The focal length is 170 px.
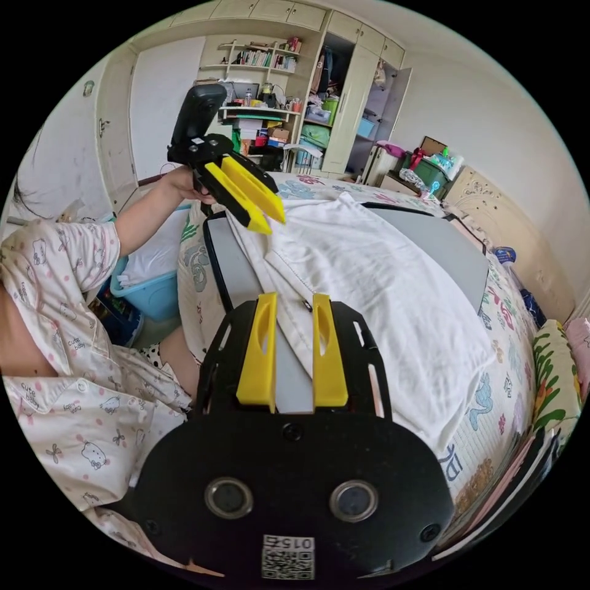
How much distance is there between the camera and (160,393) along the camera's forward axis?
22.41 inches

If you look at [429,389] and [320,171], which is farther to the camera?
[320,171]

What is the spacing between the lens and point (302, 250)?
1.575ft

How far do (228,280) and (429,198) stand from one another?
3.838 metres

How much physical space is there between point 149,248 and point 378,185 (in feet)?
15.301

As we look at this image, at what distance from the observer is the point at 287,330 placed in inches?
13.58

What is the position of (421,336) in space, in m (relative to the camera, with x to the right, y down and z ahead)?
(0.317, 0.092, 0.350)

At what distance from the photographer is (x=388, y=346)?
0.329 meters

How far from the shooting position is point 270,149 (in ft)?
10.810

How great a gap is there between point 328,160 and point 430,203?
299.8 centimetres

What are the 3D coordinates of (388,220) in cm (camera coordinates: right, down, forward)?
(55.2, -44.9, 85.0)

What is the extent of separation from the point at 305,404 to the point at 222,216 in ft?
2.228

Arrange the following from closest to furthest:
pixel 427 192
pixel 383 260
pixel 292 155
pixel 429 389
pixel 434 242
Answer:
pixel 429 389 < pixel 383 260 < pixel 434 242 < pixel 427 192 < pixel 292 155

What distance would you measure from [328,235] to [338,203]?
1.275 feet

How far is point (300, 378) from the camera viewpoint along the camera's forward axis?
295 millimetres

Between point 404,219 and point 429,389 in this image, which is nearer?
point 429,389

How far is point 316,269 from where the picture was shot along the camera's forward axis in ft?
1.436

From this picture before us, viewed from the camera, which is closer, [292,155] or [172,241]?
[172,241]

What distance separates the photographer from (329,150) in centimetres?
351.1

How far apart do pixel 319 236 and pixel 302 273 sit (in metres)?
0.188

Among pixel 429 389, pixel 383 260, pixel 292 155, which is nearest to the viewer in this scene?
pixel 429 389

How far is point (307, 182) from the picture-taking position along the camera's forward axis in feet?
3.622

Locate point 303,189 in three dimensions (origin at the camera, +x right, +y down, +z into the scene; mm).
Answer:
(66, -700, 980)
